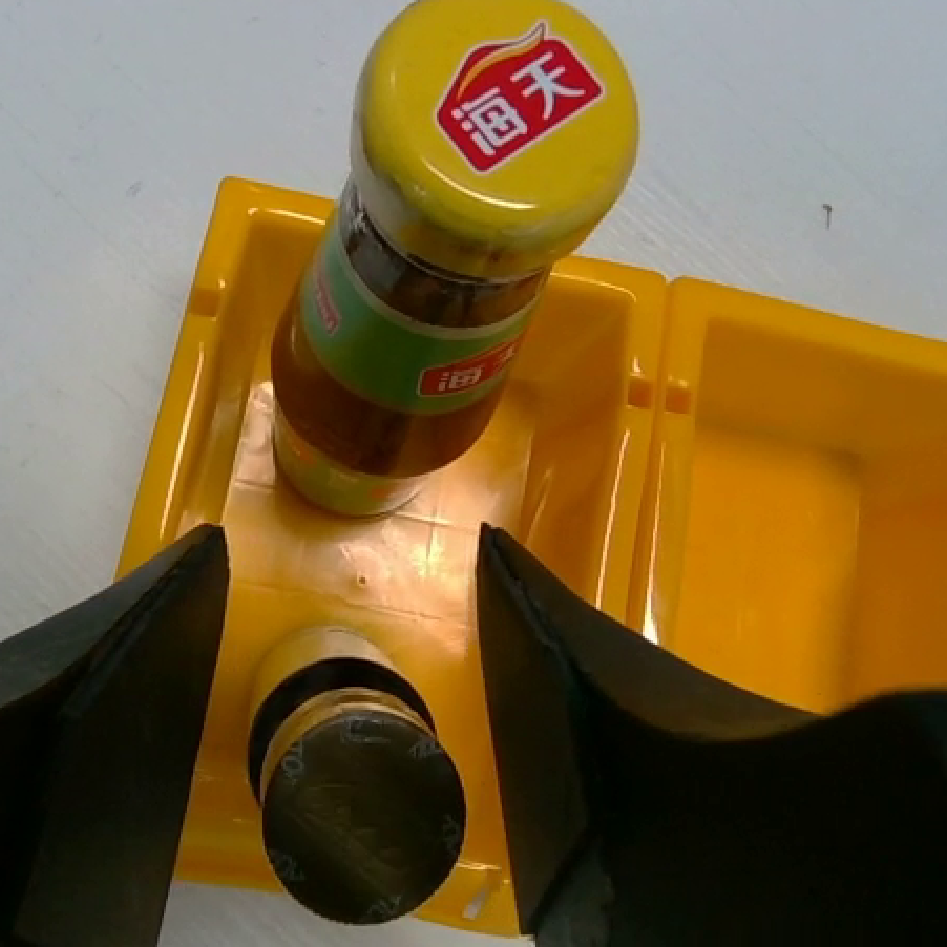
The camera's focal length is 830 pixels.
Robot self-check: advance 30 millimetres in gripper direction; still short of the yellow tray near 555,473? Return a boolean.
true
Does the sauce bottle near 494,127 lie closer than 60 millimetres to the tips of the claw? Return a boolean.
false
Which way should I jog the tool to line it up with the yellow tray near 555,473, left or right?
right
